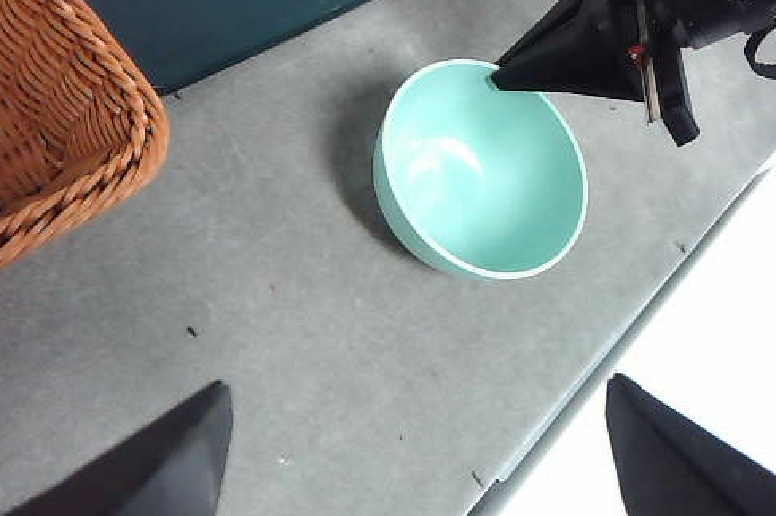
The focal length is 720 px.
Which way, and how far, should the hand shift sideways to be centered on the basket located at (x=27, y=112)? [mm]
176 millimetres left.
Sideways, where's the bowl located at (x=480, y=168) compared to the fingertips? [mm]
Roughly 34 millimetres right.
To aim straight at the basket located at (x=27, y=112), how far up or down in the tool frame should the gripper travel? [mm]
Should be 4 millimetres up.
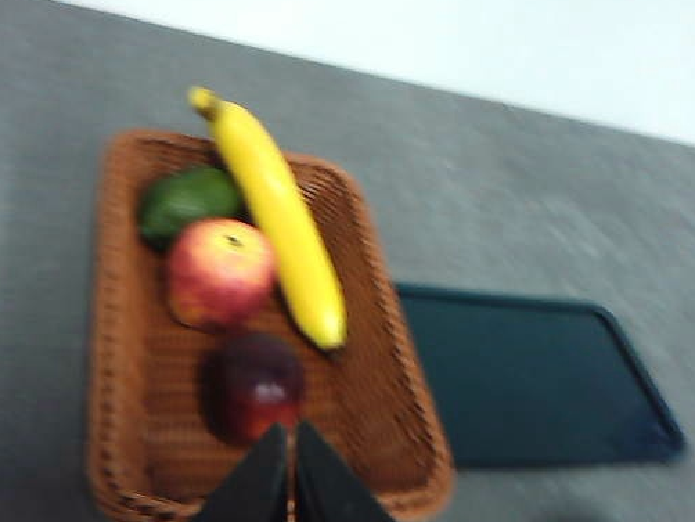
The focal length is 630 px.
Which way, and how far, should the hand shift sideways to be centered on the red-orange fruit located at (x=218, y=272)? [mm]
45 millimetres left.
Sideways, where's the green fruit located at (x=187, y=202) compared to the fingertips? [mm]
Roughly 71 millimetres left.
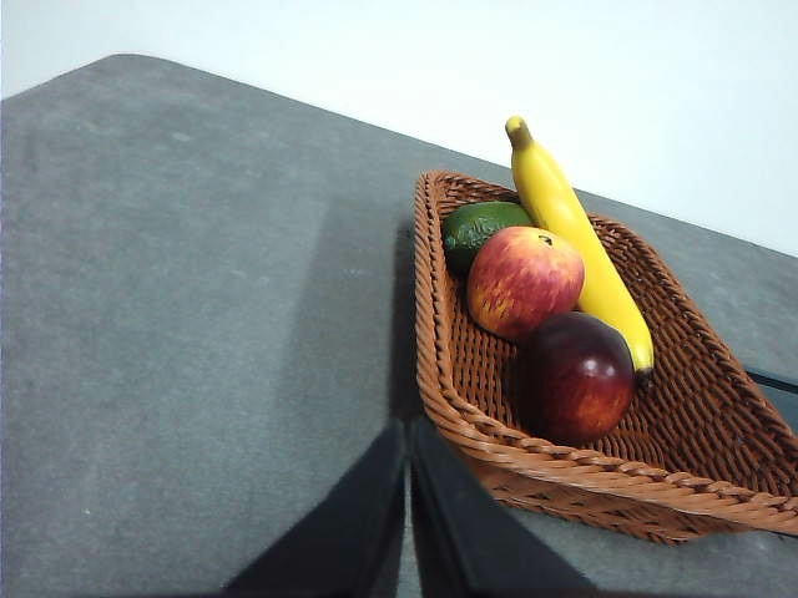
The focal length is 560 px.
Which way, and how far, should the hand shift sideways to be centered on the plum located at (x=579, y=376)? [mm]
81 millimetres right.
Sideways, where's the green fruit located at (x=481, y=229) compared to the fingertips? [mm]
Roughly 50 millimetres right.
